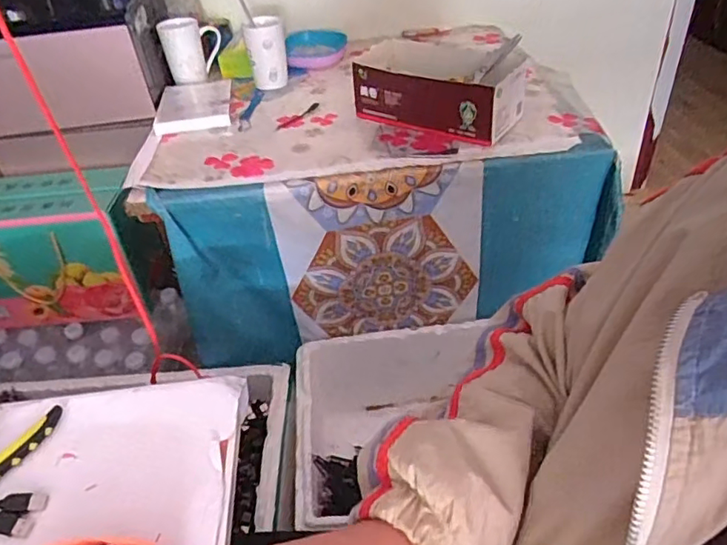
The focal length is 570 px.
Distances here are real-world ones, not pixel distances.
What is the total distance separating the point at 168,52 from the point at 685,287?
3.438 feet

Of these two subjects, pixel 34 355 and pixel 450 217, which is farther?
pixel 34 355

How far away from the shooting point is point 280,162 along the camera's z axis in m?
0.855

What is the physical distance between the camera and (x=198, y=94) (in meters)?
1.037

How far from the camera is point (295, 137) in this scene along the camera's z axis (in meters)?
0.913

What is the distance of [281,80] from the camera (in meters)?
1.072

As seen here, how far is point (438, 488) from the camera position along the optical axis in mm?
312

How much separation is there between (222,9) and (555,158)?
2.486 ft

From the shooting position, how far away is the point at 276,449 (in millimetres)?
819

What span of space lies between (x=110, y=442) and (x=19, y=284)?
24.57 inches

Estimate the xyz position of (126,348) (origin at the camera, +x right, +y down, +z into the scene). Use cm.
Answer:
(-41.6, 13.3, 100.0)

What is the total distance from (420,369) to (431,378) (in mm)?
34

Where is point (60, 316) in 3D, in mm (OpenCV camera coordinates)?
(-560, 81, 1053)

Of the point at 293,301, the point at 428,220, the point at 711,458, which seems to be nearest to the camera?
the point at 711,458

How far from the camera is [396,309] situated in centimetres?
97.7

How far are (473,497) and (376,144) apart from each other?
65.0 cm

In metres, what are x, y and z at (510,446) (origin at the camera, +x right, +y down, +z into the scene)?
(0.085, 0.101, 0.329)

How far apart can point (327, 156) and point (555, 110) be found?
1.298 ft

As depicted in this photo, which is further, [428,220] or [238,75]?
[238,75]

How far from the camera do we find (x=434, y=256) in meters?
0.919

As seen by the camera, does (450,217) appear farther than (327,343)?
No

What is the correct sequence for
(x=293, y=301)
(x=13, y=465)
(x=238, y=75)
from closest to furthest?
(x=13, y=465) → (x=293, y=301) → (x=238, y=75)

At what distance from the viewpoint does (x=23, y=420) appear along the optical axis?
0.539m
